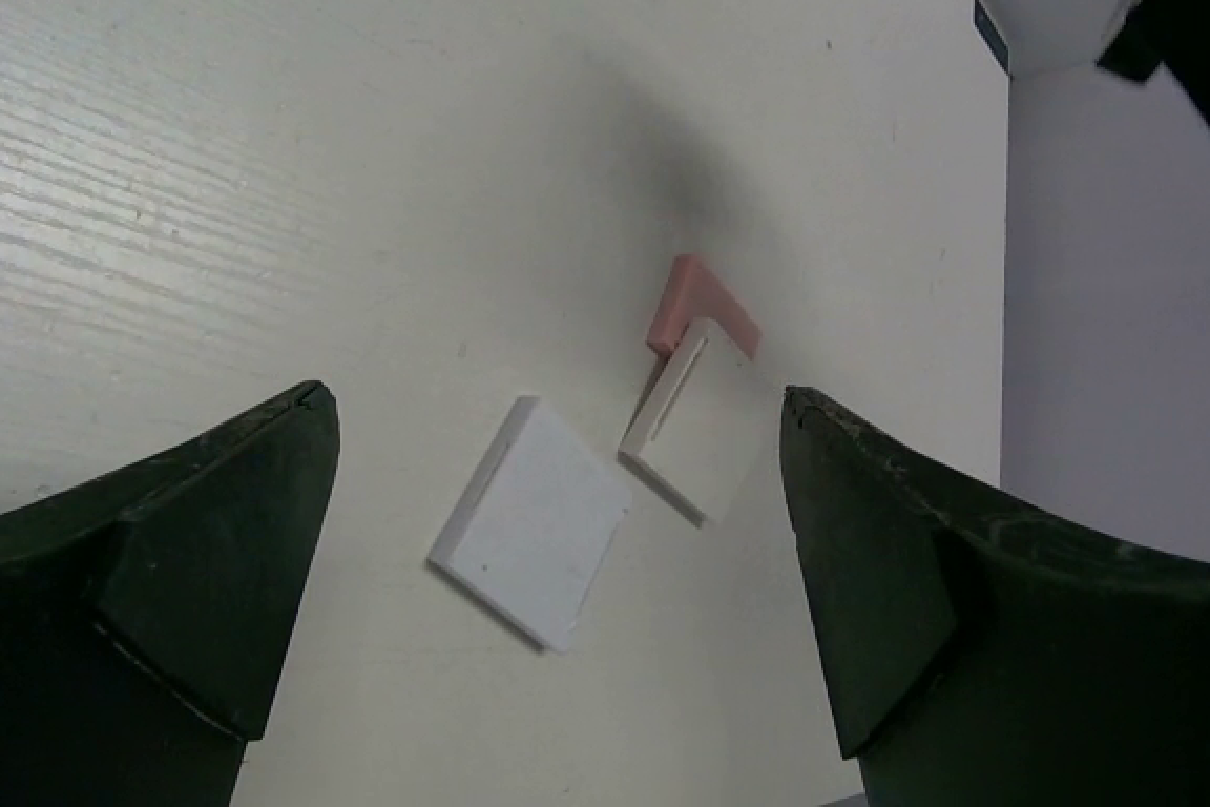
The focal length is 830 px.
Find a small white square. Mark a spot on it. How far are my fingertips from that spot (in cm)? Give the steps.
Where the fingertips would meet: pixel (555, 403), depth ~ 14.9 cm
Small white square: pixel (524, 543), depth ~ 32.1 cm
Forward = object depth - fingertip depth = 32.1 - 14.9 = 17.2 cm
Right of the fingertips ~ -1.8 cm
Down from the fingertips ~ 7.4 cm
Total distance = sqrt(forward**2 + right**2 + down**2) = sqrt(17.2**2 + (-1.8)**2 + 7.4**2) = 18.8 cm
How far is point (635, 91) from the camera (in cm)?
40.0
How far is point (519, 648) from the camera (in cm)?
32.7
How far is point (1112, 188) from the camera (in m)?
0.828
